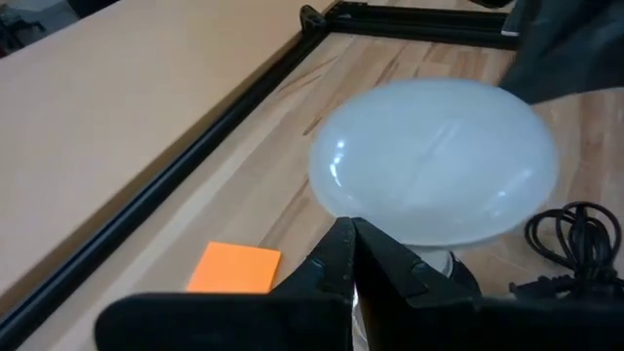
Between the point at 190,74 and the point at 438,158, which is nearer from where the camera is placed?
the point at 438,158

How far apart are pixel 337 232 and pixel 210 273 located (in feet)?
0.74

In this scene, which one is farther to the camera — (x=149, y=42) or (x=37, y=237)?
(x=149, y=42)

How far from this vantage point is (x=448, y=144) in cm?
12.8

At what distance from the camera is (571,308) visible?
33 millimetres

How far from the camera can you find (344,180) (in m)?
0.13

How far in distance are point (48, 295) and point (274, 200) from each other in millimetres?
216

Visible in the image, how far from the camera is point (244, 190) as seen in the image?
345 mm

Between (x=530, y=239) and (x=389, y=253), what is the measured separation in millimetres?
242

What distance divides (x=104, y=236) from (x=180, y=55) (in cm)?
41.5

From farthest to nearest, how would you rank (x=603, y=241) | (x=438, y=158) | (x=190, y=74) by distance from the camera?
(x=190, y=74) → (x=603, y=241) → (x=438, y=158)

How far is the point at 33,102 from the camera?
0.57 meters

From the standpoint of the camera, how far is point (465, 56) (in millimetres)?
441

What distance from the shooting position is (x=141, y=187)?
0.34 meters

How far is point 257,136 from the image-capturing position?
0.40 metres

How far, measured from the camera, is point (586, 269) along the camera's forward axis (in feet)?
0.74

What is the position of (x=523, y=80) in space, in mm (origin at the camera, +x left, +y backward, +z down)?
(-90, -135, -43)

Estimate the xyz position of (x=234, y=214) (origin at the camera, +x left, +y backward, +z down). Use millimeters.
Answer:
(82, -325, 36)

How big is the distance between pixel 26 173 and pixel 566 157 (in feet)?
2.15

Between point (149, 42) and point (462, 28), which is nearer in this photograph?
point (462, 28)

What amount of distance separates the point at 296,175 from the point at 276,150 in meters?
0.05

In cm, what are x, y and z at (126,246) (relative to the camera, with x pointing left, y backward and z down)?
(19.2, -31.9, 6.8)

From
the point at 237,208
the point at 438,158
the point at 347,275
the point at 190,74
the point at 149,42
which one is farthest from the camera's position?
the point at 149,42
